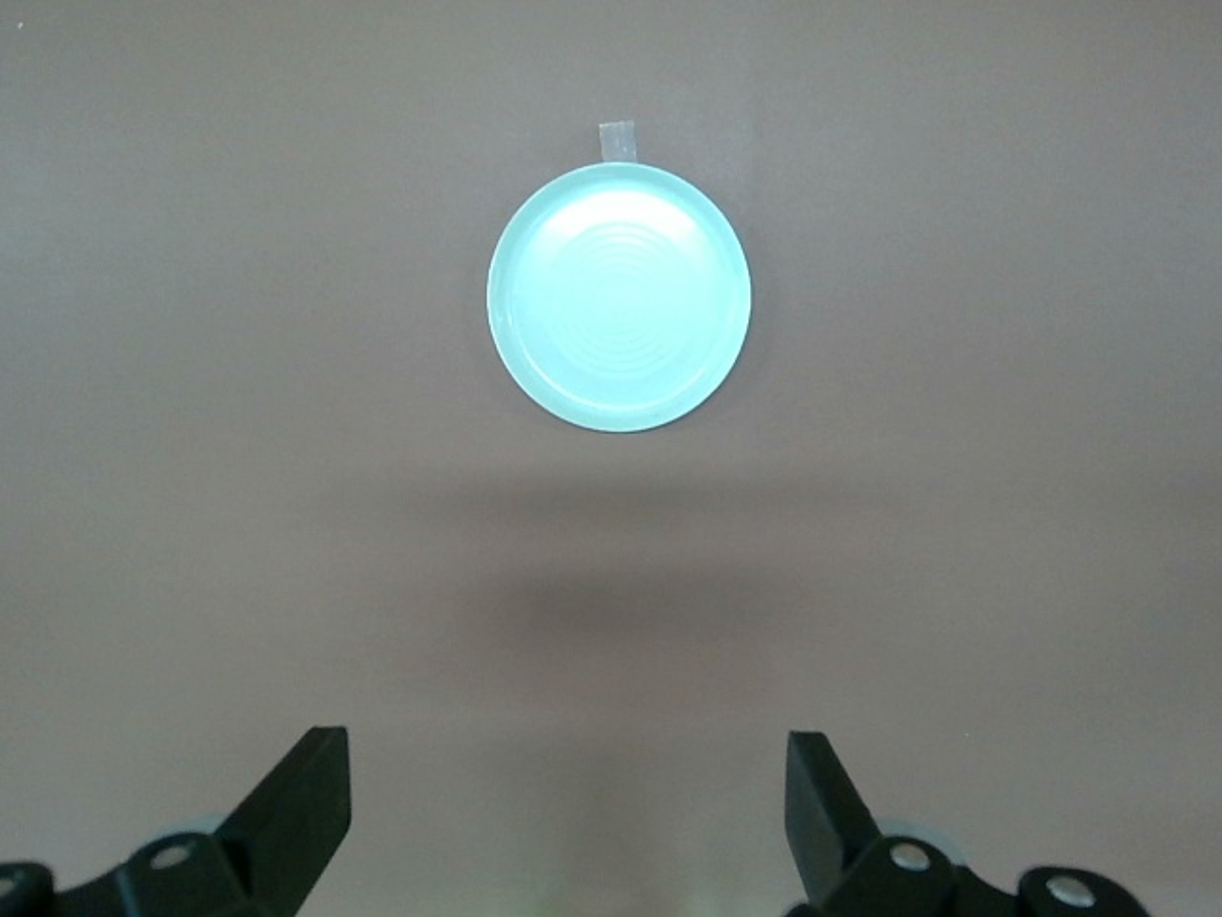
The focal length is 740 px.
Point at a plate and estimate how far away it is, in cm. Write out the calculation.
Pixel: (617, 276)
Opposite edges: (618, 163), (618, 430)
Size in pixels = 430 - 163 = 267 px
Physical size ≈ 18.6 cm
Depth = focal length * physical size / size in pixels = 740 * 18.6 / 267 = 51.6 cm
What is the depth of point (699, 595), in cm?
57.9
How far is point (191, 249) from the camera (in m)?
0.53
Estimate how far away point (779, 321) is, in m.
0.53
